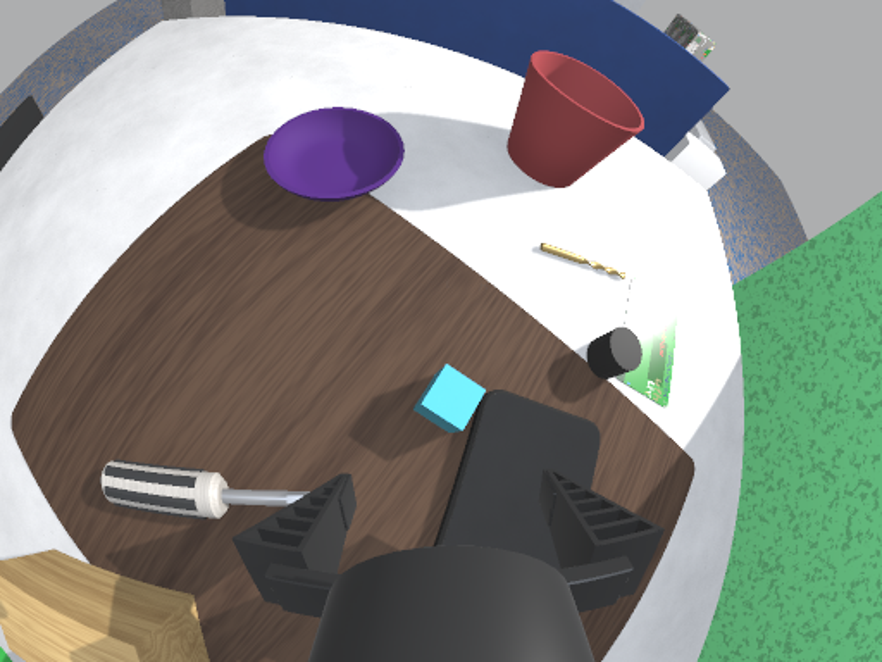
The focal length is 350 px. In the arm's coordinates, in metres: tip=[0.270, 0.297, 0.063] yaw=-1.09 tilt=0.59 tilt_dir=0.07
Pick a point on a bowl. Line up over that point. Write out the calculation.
Bowl: at (333, 154)
Going straight down, the gripper lands at: (430, 483)
Error right in the image ≈ -0.063 m
Error up in the image ≈ 0.189 m
Image right, in the arm's axes = (cos(yaw), sin(yaw)) = (cos(-1.09), sin(-1.09)) = (0.462, -0.887)
Image up, in the arm's axes = (-sin(yaw), cos(yaw)) = (0.887, 0.462)
Move = error right × image right + error up × image up = -0.063 × (0.462, -0.887) + 0.189 × (0.887, 0.462) = (0.139, 0.143) m
Goal = tip + move = (0.270, 0.297) + (0.139, 0.143) = (0.409, 0.440) m
Distance to move = √(0.139² + 0.143²) = 0.199 m
Already lined up (within 0.02 m)? 0.199 ≥ 0.02, so no
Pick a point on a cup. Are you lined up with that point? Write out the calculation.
Cup: at (564, 126)
Going straight down, the gripper lands at: (430, 483)
Error right in the image ≈ 0.074 m
Error up in the image ≈ 0.194 m
Image right, in the arm's axes = (cos(yaw), sin(yaw)) = (cos(-1.09), sin(-1.09)) = (0.462, -0.887)
Image up, in the arm's axes = (-sin(yaw), cos(yaw)) = (0.887, 0.462)
Move = error right × image right + error up × image up = 0.074 × (0.462, -0.887) + 0.194 × (0.887, 0.462) = (0.206, 0.024) m
Goal = tip + move = (0.270, 0.297) + (0.206, 0.024) = (0.476, 0.321) m
Distance to move = √(0.206² + 0.024²) = 0.207 m
Lined up (within 0.02 m)? 0.207 ≥ 0.02, so no
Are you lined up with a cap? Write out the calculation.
Cap: at (614, 354)
Going straight down, the gripper lands at: (430, 483)
Error right in the image ≈ 0.099 m
Error up in the image ≈ 0.060 m
Image right, in the arm's axes = (cos(yaw), sin(yaw)) = (cos(-1.09), sin(-1.09)) = (0.462, -0.887)
Image up, in the arm's axes = (-sin(yaw), cos(yaw)) = (0.887, 0.462)
Move = error right × image right + error up × image up = 0.099 × (0.462, -0.887) + 0.060 × (0.887, 0.462) = (0.099, -0.060) m
Goal = tip + move = (0.270, 0.297) + (0.099, -0.060) = (0.369, 0.237) m
Distance to move = √(0.099² + (-0.060)²) = 0.116 m
Lined up (within 0.02 m)? 0.116 ≥ 0.02, so no
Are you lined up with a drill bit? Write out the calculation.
Drill bit: at (577, 259)
Going straight down, the gripper lands at: (430, 483)
Error right in the image ≈ 0.101 m
Error up in the image ≈ 0.131 m
Image right, in the arm's axes = (cos(yaw), sin(yaw)) = (cos(-1.09), sin(-1.09)) = (0.462, -0.887)
Image up, in the arm's axes = (-sin(yaw), cos(yaw)) = (0.887, 0.462)
Move = error right × image right + error up × image up = 0.101 × (0.462, -0.887) + 0.131 × (0.887, 0.462) = (0.163, -0.029) m
Goal = tip + move = (0.270, 0.297) + (0.163, -0.029) = (0.433, 0.268) m
Distance to move = √(0.163² + (-0.029)²) = 0.166 m
Lined up (within 0.02 m)? 0.166 ≥ 0.02, so no
